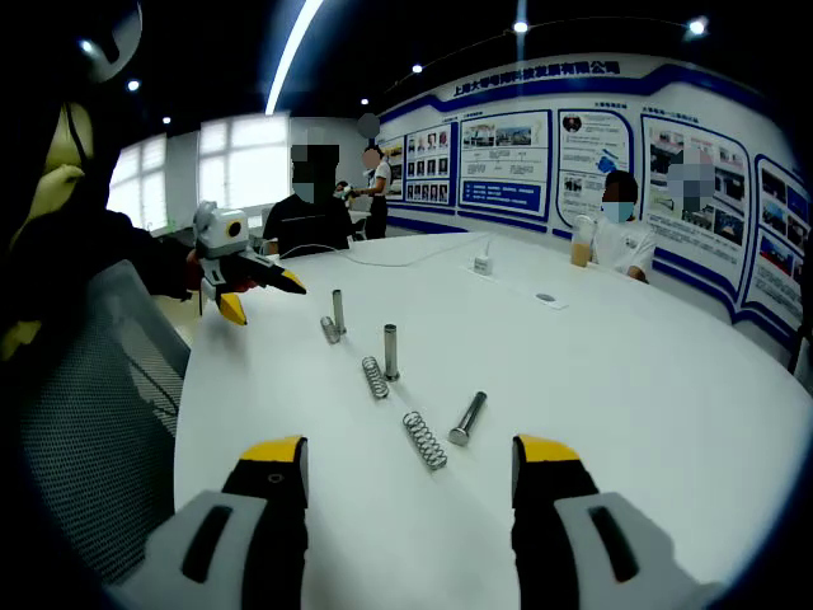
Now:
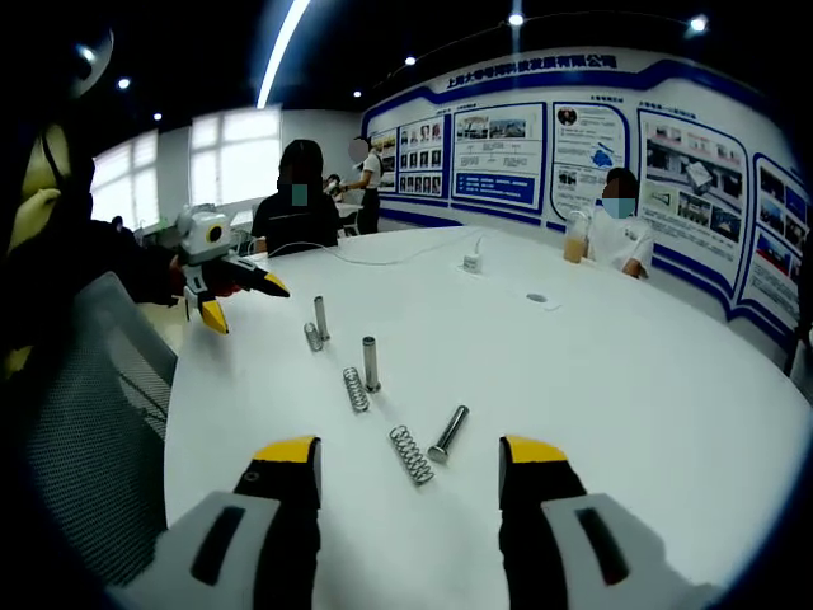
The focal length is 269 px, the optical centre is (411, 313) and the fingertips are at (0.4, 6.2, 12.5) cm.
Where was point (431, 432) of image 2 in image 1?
[448, 418]
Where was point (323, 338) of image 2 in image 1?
[340, 331]
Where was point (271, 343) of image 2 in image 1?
[286, 337]
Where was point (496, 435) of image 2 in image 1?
[509, 434]
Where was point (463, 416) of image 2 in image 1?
[481, 401]
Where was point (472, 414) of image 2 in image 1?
[488, 401]
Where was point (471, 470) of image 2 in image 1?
[489, 456]
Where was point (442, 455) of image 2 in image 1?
[464, 437]
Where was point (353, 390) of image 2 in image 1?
[373, 378]
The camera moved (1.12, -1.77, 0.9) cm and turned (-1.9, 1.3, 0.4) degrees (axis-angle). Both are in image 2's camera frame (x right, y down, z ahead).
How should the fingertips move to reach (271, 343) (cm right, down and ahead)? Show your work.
Match in image 1: (286, 337)
Lens distortion: too large to triangulate
Depth ≈ 31.8 cm
Right of the camera ≈ -18.4 cm
Down from the camera ≈ 3.9 cm
Offset = (right, down, depth) − fingertips = (-18.4, 3.9, 31.8) − (0.4, 6.2, 12.5) = (-18.8, -2.3, 19.3) cm
Would closing now pinch that exact spot? no
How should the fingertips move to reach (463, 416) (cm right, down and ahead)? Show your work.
Match in image 1: (481, 401)
Lens distortion: small
With the camera's turn undone = (481, 401) rotated by (1.9, -1.3, -0.4) degrees = (474, 390)
Shift in y = 390 − 416 = -26 px
Pixels from centre = 390 − 313 = 77 px
Depth = (focal length × move down − pixels from centre × move ahead) ÷ shift = (269 × (-1.77) − 77 × 0.9) ÷ (-26) = (-476.13 − 69.3) ÷ (-26) = -545.43 ÷ (-26) = 21.0 cm
Right of the camera ≈ 4.3 cm
Down from the camera ≈ 8.5 cm
Offset = (right, down, depth) − fingertips = (4.3, 8.5, 21.0) − (0.4, 6.2, 12.5) = (3.9, 2.3, 8.5) cm
Would closing now pinch that exact spot? no
